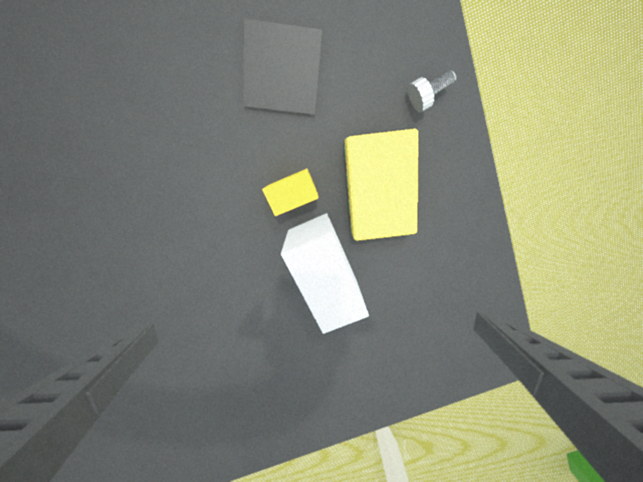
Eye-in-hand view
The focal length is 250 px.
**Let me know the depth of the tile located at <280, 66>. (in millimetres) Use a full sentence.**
The z-distance from the camera to the tile located at <280, 66> is 248 mm.

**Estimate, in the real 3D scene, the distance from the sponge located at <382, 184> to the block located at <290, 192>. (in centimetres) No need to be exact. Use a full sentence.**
The distance from the sponge located at <382, 184> to the block located at <290, 192> is 10 cm.

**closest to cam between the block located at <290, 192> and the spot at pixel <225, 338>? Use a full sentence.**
Between the block located at <290, 192> and the spot at pixel <225, 338>, the one that comes first in depth is the block located at <290, 192>.

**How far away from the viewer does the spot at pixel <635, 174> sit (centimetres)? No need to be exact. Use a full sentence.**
The spot at pixel <635, 174> appears at a camera distance of 121 cm.

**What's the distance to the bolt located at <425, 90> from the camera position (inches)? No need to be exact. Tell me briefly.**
The bolt located at <425, 90> sits 9 in from the camera.

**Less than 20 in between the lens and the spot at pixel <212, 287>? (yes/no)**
Yes

